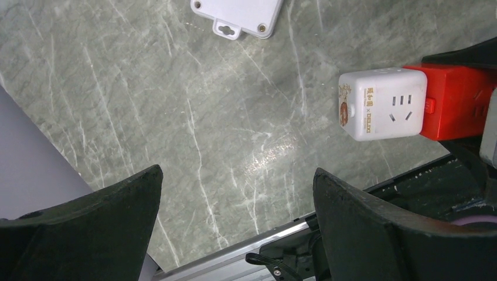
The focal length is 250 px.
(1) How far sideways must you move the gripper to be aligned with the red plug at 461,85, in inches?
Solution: 6.7 inches right.
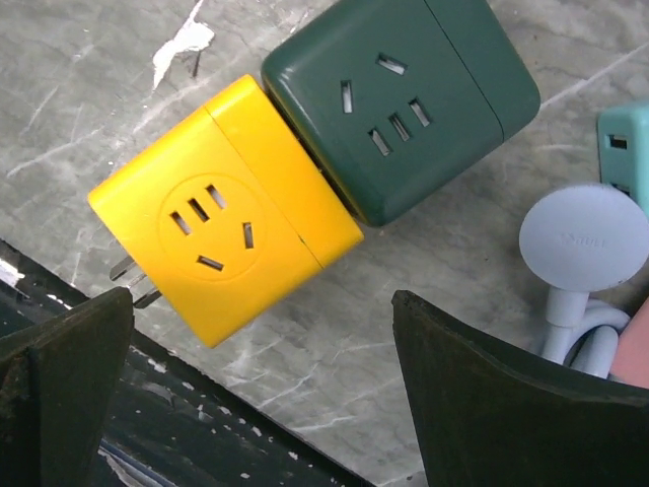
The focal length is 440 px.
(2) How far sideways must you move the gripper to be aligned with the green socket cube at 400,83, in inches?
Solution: 1.5 inches right.
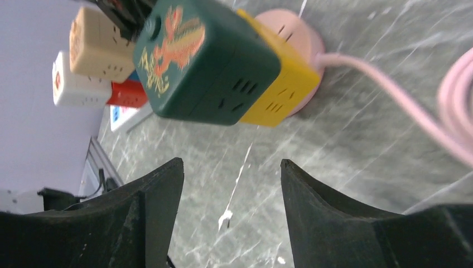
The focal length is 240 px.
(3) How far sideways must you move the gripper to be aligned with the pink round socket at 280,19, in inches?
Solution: 1.6 inches right.
